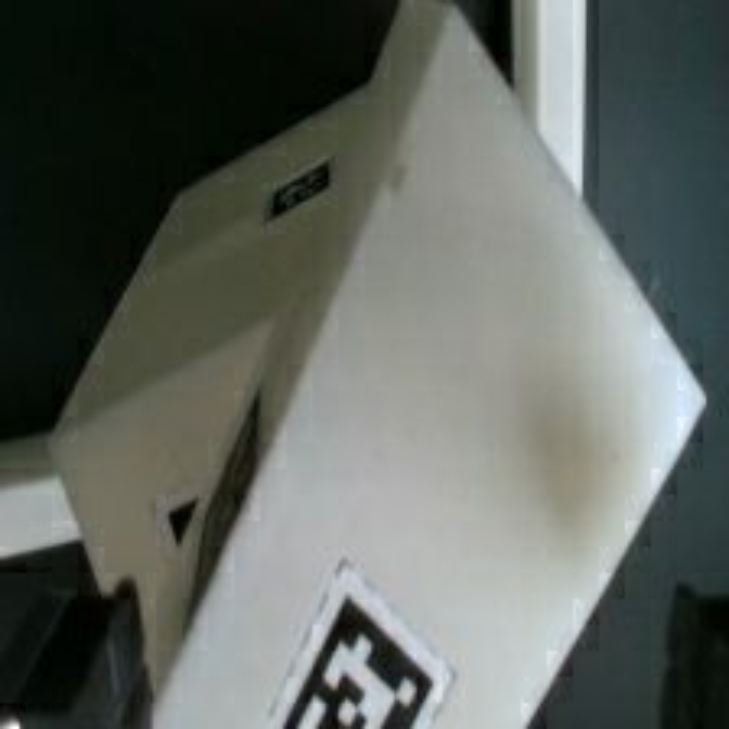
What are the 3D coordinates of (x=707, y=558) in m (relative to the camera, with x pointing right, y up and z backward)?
(0.210, -0.070, -0.320)

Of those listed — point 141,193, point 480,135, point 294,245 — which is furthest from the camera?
point 141,193

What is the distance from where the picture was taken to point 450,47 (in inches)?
2.89

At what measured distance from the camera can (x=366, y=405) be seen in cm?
8.2

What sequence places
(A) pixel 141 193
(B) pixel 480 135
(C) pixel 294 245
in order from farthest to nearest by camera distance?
(A) pixel 141 193, (C) pixel 294 245, (B) pixel 480 135

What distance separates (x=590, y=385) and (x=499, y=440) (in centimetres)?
1.6

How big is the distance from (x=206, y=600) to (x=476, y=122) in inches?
2.42

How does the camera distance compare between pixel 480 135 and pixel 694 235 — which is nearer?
pixel 480 135

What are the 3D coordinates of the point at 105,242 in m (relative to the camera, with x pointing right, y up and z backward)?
(-0.121, 0.030, -0.237)

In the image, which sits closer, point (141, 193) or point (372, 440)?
point (372, 440)

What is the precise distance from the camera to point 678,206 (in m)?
0.267

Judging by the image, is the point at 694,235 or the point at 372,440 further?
the point at 694,235

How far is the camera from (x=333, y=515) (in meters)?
0.085

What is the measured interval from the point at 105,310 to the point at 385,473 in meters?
0.204

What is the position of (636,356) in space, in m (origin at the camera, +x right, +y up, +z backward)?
(0.044, 0.000, -0.084)

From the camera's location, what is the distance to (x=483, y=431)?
8.5 centimetres

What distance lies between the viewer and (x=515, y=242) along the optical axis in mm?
80

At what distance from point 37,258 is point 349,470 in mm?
215

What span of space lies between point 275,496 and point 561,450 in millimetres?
48

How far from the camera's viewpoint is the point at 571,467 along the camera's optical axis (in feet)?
0.285

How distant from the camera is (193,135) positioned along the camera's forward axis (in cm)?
23.1

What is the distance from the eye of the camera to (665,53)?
0.249 metres
